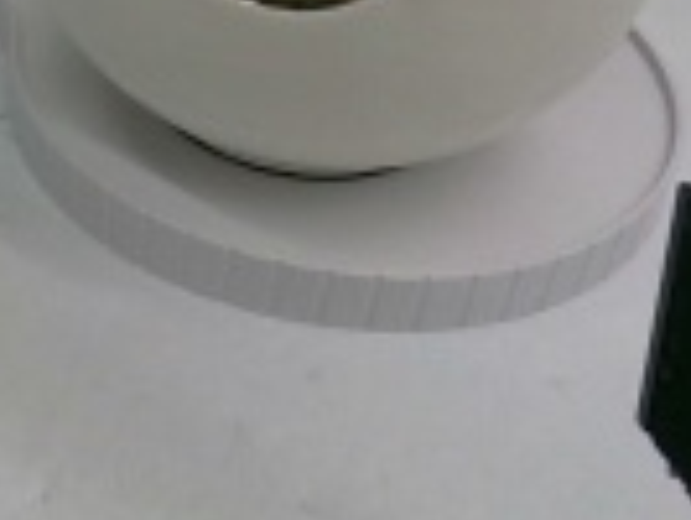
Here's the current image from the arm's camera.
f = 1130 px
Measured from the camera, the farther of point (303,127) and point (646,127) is point (646,127).
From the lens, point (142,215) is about 23 centimetres away.
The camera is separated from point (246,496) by 20 centimetres.
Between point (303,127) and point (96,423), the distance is 7 centimetres.
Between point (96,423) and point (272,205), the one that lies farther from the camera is point (272,205).
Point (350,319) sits 23 centimetres from the camera.
